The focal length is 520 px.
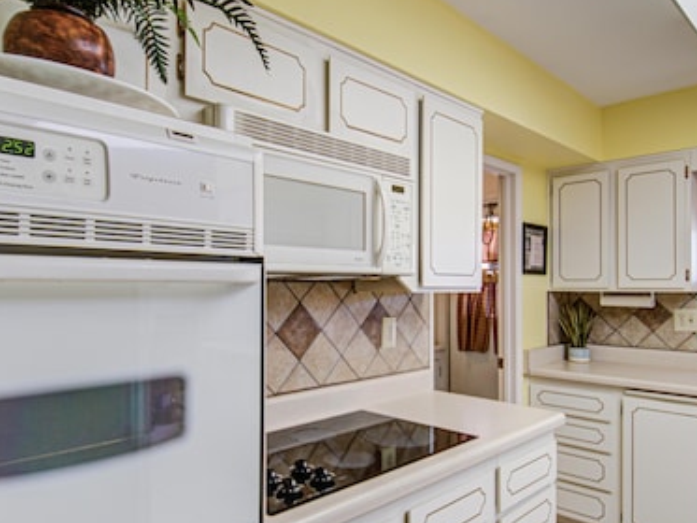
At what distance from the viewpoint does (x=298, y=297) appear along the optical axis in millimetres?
1770

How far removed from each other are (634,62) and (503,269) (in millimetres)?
1229

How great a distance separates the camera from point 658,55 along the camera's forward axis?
8.28ft

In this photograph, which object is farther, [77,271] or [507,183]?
[507,183]

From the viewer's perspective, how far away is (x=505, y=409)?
1948 mm

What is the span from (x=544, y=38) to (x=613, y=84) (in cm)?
78

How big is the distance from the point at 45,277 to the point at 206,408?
1.00 ft

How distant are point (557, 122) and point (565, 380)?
141 cm

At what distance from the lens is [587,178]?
325 centimetres

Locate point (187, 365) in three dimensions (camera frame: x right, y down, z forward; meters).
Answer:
(-0.24, 0.16, 0.78)

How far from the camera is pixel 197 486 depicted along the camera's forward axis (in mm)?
784

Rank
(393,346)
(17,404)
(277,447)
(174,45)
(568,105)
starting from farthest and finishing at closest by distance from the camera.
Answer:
(568,105)
(393,346)
(277,447)
(174,45)
(17,404)

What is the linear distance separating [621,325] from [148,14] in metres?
3.18

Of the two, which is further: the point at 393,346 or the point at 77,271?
the point at 393,346

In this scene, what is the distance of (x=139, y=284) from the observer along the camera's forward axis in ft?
2.41

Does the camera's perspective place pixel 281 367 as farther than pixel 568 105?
No

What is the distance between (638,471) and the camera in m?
2.64

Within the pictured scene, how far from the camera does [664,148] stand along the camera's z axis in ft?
9.81

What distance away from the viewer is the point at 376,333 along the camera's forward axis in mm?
2046

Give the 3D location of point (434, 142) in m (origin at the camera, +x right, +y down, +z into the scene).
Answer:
(0.32, -0.43, 1.96)

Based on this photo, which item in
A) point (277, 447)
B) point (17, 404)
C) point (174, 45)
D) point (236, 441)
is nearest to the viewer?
point (17, 404)

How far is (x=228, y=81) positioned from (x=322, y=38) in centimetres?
40

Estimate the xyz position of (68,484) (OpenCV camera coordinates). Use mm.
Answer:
(-358, 287, 660)
